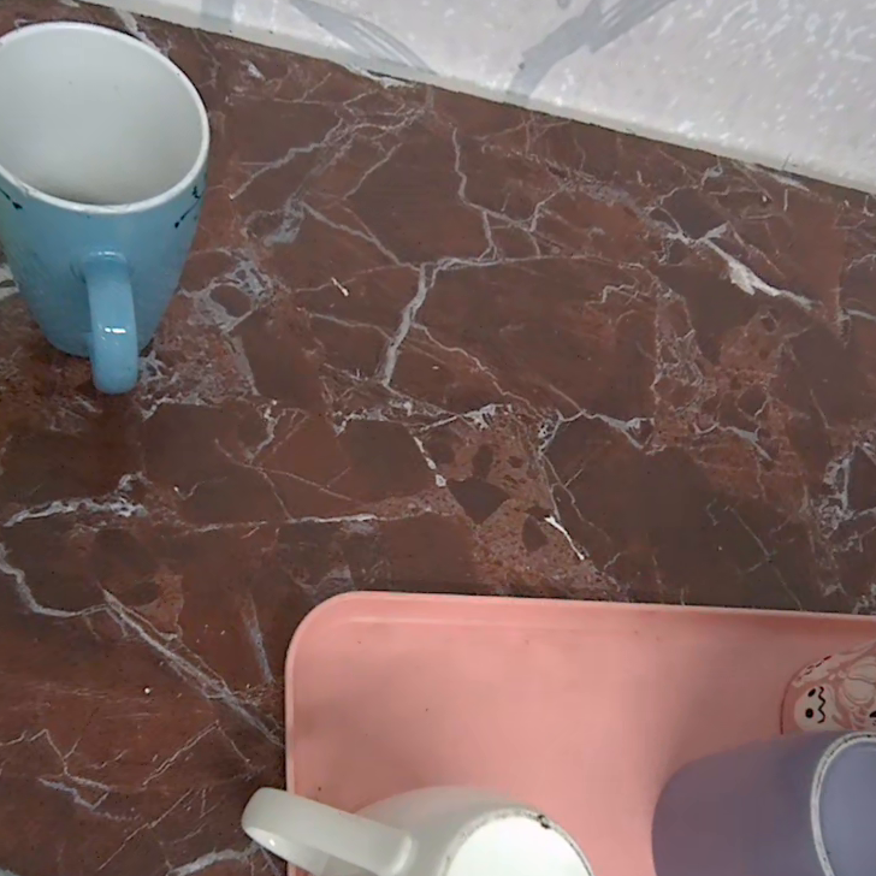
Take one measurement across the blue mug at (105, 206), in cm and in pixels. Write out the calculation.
True size ≈ 12.2 cm
Opposite edges: (62, 22), (139, 352)
Apparent size = √((139 - 62)² + (352 - 22)²) = 339 px
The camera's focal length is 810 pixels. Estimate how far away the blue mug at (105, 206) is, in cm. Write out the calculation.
Depth = focal length · true size / apparent size = 810 · 12.2 / 339 = 29.2 cm
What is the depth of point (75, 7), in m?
0.44
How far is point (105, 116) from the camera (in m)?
0.32
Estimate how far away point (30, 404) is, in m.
0.35
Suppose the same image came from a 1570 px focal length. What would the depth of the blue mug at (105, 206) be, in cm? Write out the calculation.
Depth = focal length · true size / apparent size = 1570 · 12.2 / 339 = 56.5 cm
